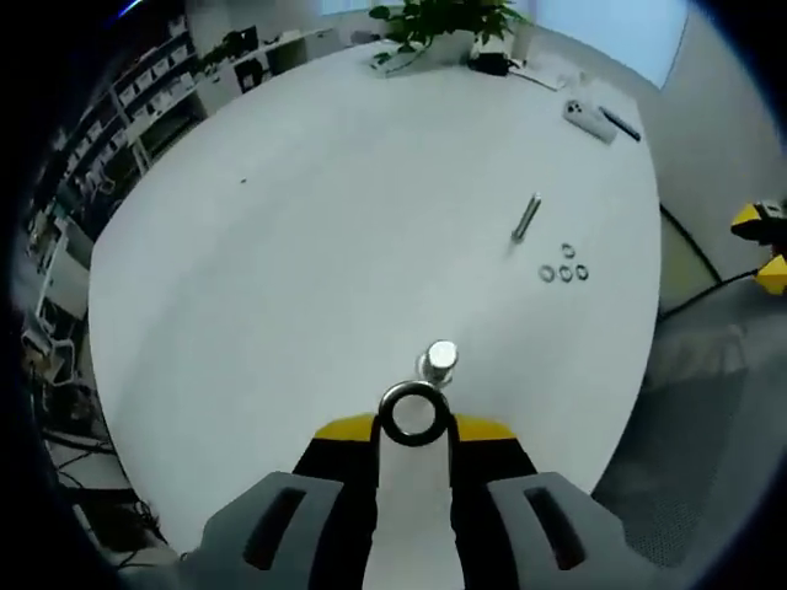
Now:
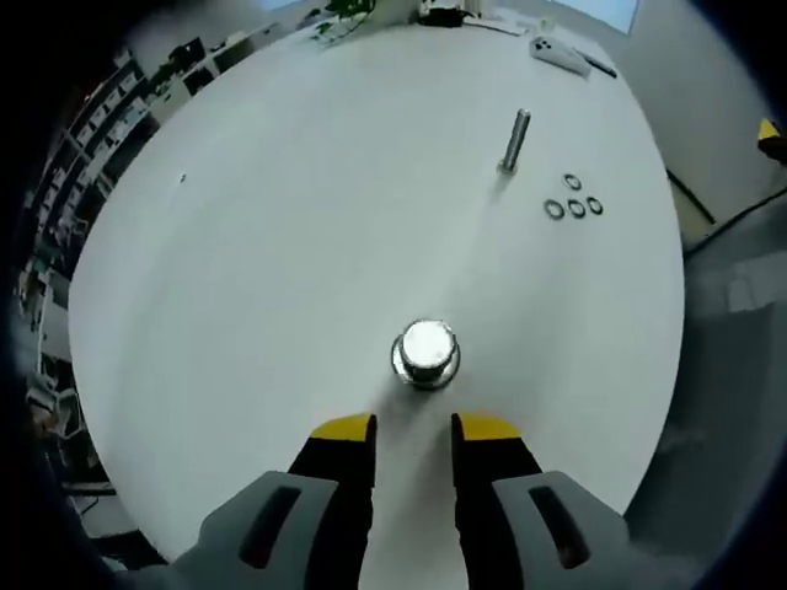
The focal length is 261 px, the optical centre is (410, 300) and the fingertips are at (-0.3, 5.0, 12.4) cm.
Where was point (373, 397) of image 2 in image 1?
[378, 398]
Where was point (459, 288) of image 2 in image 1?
[464, 328]
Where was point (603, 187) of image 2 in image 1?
[594, 255]
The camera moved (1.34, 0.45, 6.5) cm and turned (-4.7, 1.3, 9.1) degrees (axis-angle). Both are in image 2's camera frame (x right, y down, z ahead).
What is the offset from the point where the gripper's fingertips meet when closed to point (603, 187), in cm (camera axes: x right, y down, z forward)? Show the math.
Same point in image 1: (594, 255)
Lens distortion: too large to triangulate
Depth ≈ 18.7 cm
Right of the camera ≈ 18.9 cm
Down from the camera ≈ -11.1 cm
From the fingertips = (right, down, depth) - fingertips = (18.9, -11.1, 18.7) - (-0.3, 5.0, 12.4) = (19.2, -16.1, 6.3) cm
Between the fingers? no
